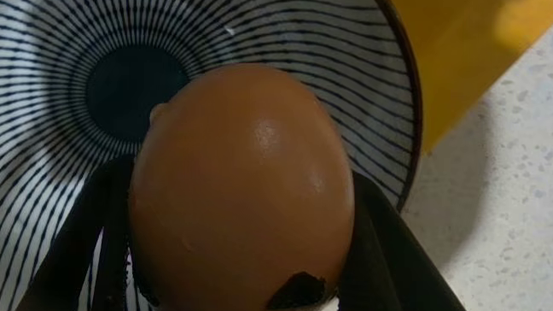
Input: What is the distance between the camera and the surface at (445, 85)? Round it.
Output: 17 centimeters
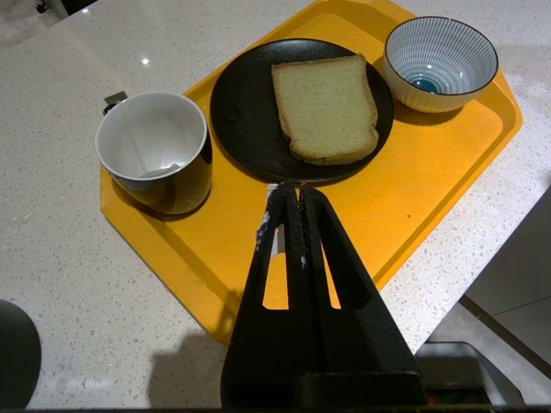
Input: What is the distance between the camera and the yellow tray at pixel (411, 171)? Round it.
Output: 40 centimeters
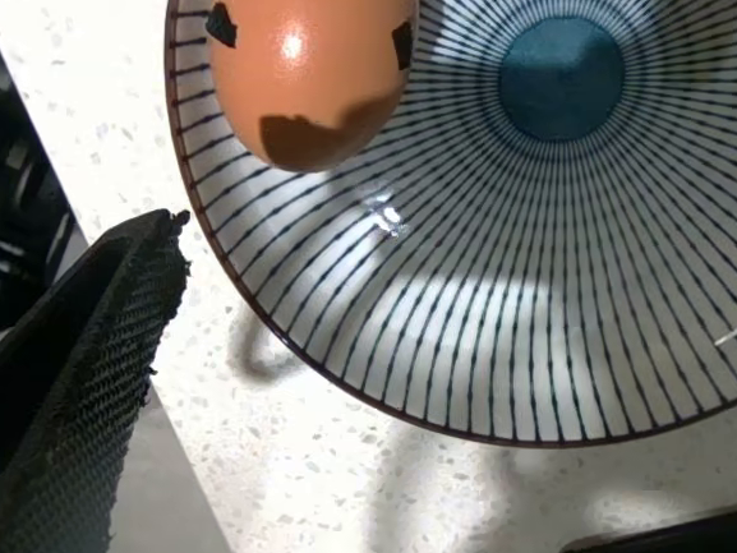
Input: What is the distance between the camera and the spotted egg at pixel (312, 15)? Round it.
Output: 15 centimeters
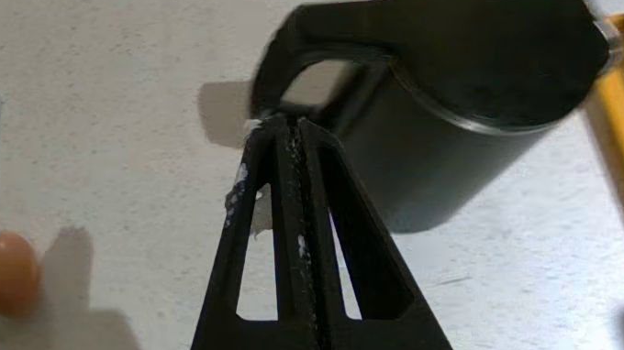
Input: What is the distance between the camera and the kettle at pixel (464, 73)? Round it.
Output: 31 centimeters
